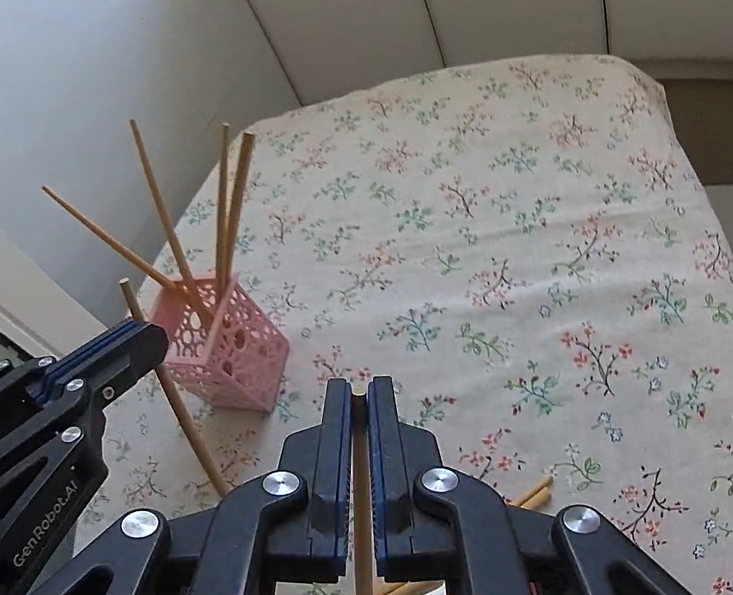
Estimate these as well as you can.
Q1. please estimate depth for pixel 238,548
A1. Pixel 238,548 has a depth from the camera of 63 millimeters.

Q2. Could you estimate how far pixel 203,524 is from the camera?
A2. Pixel 203,524 lies at roughly 72 millimeters from the camera.

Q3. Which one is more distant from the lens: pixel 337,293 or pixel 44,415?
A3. Of pixel 337,293 and pixel 44,415, the one with the larger depth is pixel 337,293.

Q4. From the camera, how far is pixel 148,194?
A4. From the lens, pixel 148,194 is about 675 millimeters away.

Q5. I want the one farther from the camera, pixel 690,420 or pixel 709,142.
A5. Between pixel 690,420 and pixel 709,142, the object deeper in the scene is pixel 709,142.

